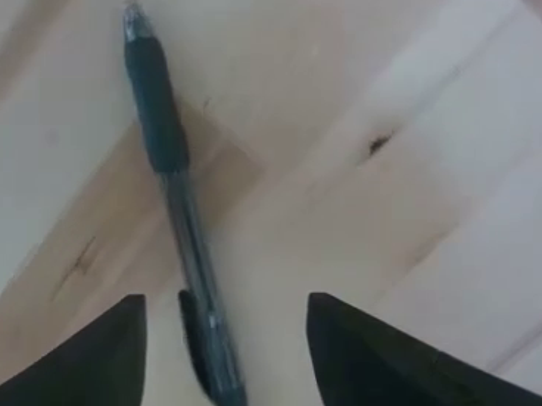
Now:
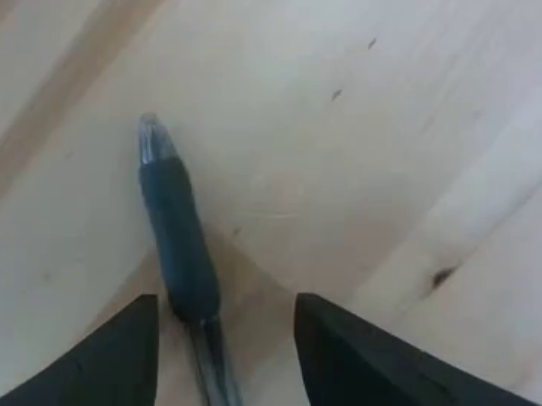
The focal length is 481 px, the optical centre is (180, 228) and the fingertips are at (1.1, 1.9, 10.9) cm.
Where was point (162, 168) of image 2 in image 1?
[142, 47]
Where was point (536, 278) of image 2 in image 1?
[459, 147]
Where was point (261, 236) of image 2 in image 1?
[227, 108]
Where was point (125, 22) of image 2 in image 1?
out of view
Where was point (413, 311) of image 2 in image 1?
[353, 173]
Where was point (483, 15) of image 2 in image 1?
out of view
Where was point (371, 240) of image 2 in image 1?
[320, 112]
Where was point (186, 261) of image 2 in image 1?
[161, 124]
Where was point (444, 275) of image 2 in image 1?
[379, 143]
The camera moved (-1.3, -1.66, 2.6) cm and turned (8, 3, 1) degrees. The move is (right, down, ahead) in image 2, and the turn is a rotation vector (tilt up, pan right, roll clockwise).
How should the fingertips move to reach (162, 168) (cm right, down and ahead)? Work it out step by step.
Match in image 1: (142, 47)
Lens distortion: small
Corrected for the turn = (142, 47) rotated by (-8, -3, -1) degrees = (116, 120)
Shift in y = 120 - 168 = -48 px
Pixels from centre = 120 - 228 = -108 px
Depth = (focal length * move down - pixels from centre * move ahead) / shift = (481 * (-1.66) - (-108) * 2.6) / (-48) = (-798.46 - (-280.8)) / (-48) = -517.66 / (-48) = 10.8 cm
Right of the camera = (x - centre x) * depth / focal length = (162 - 180) * 10.8 / 481 = -0.4 cm
Down from the camera = (y - centre y) * depth / focal length = (168 - 228) * 10.8 / 481 = -1.3 cm
Offset = (right, down, depth) - fingertips = (-0.4, -1.3, 10.8) - (1.1, 1.9, 10.9) = (-1.5, -3.2, -0.1) cm
Between the fingers? no
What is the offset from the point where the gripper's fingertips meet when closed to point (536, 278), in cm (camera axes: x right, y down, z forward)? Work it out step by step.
Match in image 1: (459, 147)
Lens distortion: small
Corrected for the turn = (459, 147) rotated by (-8, -3, -1) degrees = (422, 212)
Shift in x = 422 - 536 = -114 px
Pixels from centre = 422 - 180 = 242 px
Depth = (focal length * move right - pixels from centre * move ahead) / shift = (481 * (-1.3) - 242 * 2.6) / (-114) = (-625.3 - 629.2) / (-114) = -1254.5 / (-114) = 11.0 cm
Right of the camera ≈ 8.3 cm
Down from the camera ≈ 1.2 cm
Offset = (right, down, depth) - fingertips = (8.3, 1.2, 11.0) - (1.1, 1.9, 10.9) = (7.2, -0.7, 0.1) cm
Between the fingers? no
